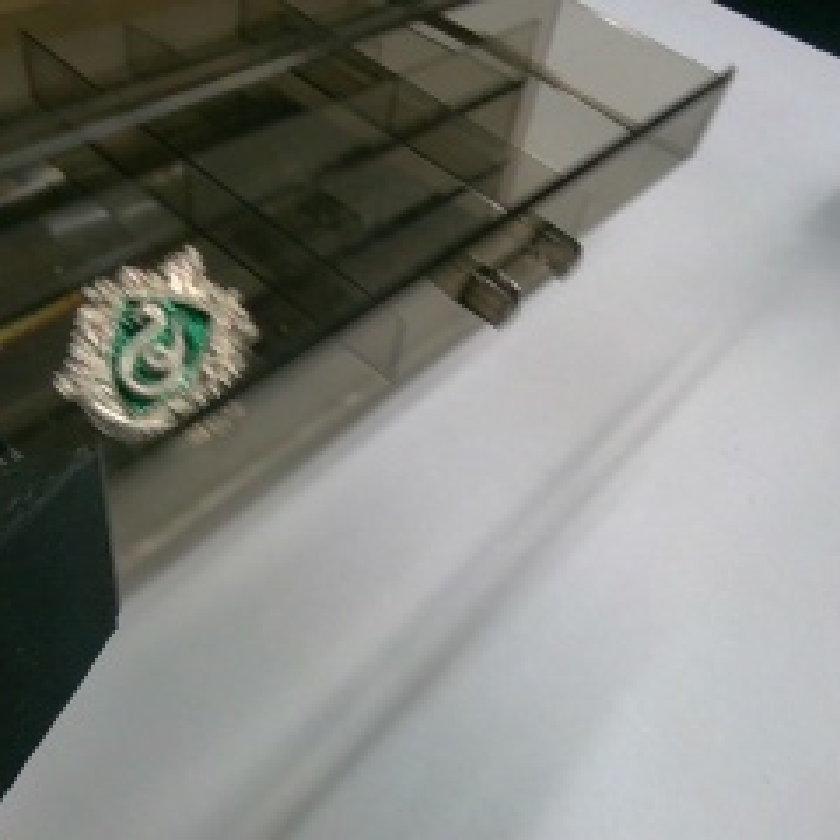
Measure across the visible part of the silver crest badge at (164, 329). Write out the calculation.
True size ≈ 3.4 cm
Endpoints: (86, 408), (212, 282)
Size in the image = √((212 - 86)² + (408 - 282)²) = 178 px
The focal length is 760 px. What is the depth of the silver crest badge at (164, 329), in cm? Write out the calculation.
Distance = focal length × true size / size in the image = 760 × 3.4 / 178 = 14.5 cm
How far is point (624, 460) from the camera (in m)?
0.257
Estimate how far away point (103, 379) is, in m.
0.144
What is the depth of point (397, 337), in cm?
15.3
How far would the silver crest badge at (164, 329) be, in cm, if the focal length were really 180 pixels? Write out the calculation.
Distance = focal length × true size / size in the image = 180 × 3.4 / 178 = 3.4 cm
